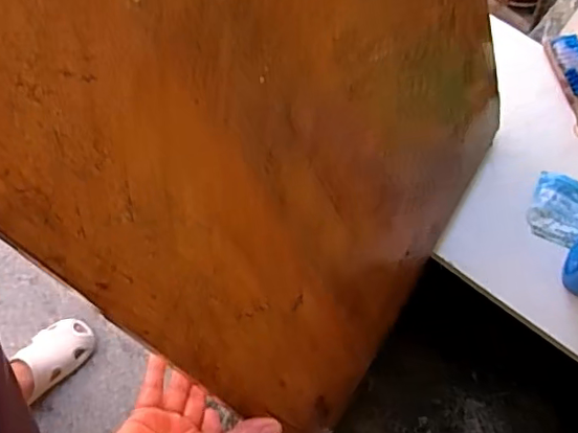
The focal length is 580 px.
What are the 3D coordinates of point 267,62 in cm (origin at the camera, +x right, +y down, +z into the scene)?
(-1.4, -9.7, 36.6)

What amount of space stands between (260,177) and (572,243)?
1.561ft

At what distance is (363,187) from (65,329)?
94.7cm

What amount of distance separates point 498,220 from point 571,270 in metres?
0.097

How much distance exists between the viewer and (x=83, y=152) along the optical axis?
0.908ft

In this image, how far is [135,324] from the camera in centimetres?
33.3

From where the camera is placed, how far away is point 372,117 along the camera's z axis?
1.581 feet

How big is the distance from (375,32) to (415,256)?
258mm

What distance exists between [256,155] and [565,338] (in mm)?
482

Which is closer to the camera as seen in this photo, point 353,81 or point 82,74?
point 82,74

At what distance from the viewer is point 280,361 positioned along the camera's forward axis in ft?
1.537

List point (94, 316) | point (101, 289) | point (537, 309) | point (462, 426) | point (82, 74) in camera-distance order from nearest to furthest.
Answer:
point (82, 74), point (101, 289), point (537, 309), point (462, 426), point (94, 316)

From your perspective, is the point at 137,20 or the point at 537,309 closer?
the point at 137,20

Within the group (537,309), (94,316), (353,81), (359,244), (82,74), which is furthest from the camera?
(94,316)

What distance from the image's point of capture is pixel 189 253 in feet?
1.157

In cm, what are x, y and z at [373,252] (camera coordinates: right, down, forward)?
(7.7, 3.3, 53.9)

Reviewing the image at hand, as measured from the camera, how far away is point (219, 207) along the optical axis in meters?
0.364

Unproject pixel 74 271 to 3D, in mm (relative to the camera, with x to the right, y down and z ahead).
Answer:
(-107, 27, 288)

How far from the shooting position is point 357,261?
1.701ft

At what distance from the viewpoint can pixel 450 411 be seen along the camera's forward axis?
817 mm

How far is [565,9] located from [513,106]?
31.8cm

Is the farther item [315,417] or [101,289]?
[315,417]

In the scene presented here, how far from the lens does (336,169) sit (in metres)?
0.461
